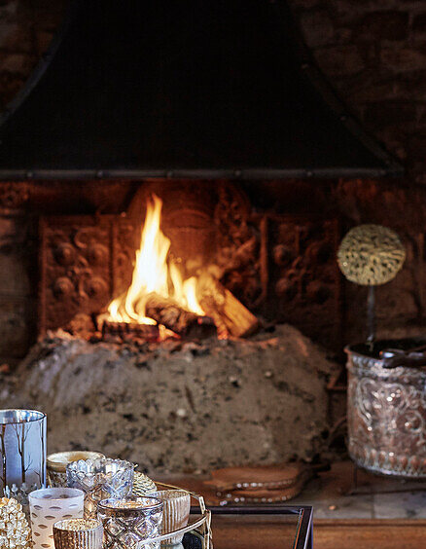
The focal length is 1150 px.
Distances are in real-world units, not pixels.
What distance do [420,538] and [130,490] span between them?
149 centimetres

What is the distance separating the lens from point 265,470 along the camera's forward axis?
3592 mm

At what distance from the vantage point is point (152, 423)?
150 inches

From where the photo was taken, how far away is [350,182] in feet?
13.8

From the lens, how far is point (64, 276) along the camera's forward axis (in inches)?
169

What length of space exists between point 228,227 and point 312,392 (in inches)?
27.8

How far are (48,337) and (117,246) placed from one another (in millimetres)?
410

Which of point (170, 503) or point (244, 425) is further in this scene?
point (244, 425)

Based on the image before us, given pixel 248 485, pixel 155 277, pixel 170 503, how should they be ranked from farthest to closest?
pixel 155 277, pixel 248 485, pixel 170 503

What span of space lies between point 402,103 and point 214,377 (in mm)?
1215

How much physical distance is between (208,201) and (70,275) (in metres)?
0.58

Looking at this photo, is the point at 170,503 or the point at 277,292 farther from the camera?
the point at 277,292

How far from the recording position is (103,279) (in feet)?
14.0

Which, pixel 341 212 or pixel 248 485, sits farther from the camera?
pixel 341 212

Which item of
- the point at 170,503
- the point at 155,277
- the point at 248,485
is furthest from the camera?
the point at 155,277

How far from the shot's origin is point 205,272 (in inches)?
166

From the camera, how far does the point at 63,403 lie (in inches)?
152

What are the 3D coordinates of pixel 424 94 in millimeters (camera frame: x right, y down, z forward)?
(771, -654, 4127)

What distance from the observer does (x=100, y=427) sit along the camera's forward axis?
380 cm

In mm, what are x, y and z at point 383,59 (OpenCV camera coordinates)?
(624, -784, 4140)

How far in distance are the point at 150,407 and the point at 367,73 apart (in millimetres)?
1439

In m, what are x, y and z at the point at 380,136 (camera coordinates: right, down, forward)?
(0.62, -0.50, 4.17)

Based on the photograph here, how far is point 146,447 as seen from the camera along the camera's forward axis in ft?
12.3
